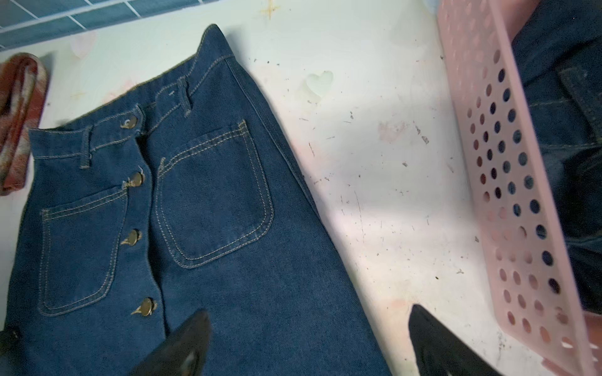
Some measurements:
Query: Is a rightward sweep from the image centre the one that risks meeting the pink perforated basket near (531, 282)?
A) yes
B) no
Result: A
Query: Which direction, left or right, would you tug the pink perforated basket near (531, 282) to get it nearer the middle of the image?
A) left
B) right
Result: A
